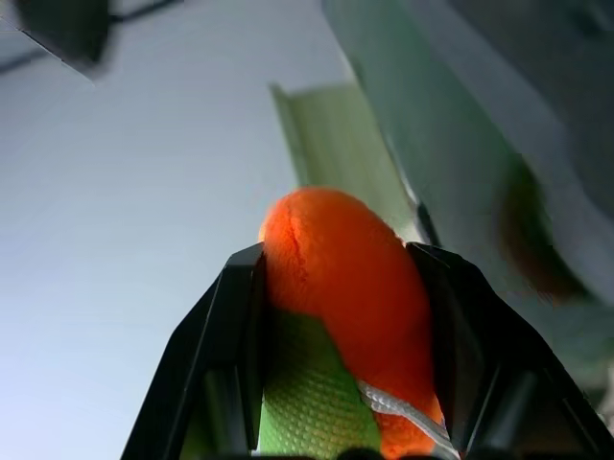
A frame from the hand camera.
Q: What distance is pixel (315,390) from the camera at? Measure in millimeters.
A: 72 mm
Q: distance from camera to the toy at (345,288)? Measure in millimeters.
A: 74 mm
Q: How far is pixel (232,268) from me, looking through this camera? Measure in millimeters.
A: 78 mm
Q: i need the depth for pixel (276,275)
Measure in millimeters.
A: 81 mm
